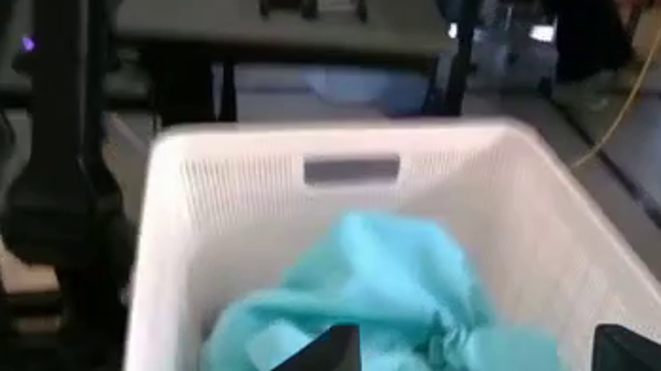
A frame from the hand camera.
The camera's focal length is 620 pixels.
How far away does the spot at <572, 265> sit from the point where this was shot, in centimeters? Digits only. 43.5
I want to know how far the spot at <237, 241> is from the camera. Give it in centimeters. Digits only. 52.4
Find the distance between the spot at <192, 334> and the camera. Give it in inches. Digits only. 18.5
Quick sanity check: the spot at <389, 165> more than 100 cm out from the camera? No.
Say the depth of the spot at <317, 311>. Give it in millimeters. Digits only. 396
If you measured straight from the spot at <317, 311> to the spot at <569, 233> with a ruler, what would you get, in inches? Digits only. 7.9
